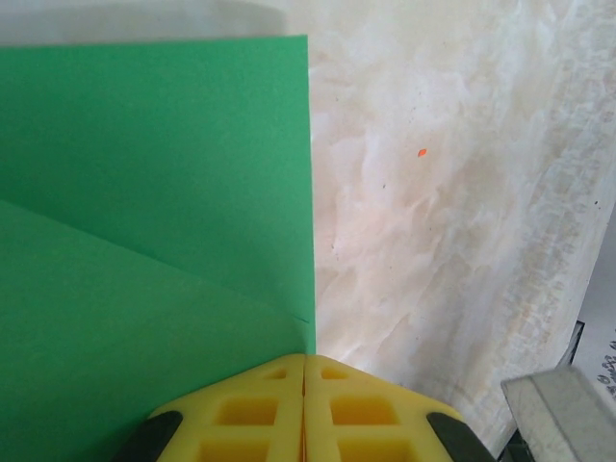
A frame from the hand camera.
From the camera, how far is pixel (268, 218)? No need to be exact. Approximately 3 in.
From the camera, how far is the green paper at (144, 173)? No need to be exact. Approximately 2 in.
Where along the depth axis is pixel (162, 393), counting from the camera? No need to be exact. Approximately 3 in.
